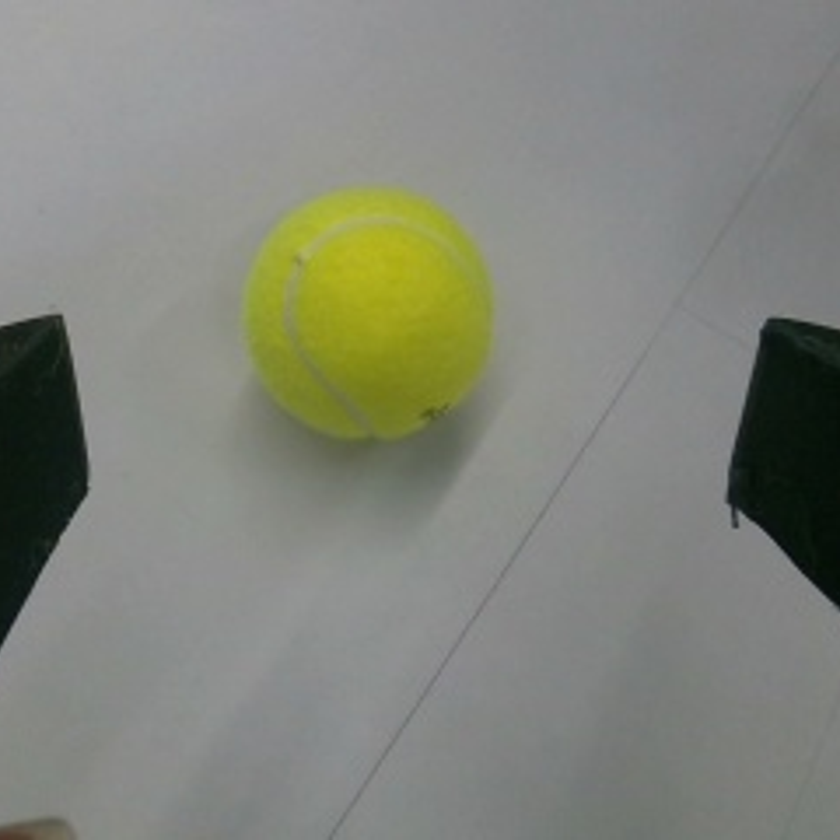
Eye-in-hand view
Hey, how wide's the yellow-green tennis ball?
That'd be about 2.4 inches.
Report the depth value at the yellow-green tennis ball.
6.9 inches, roughly.
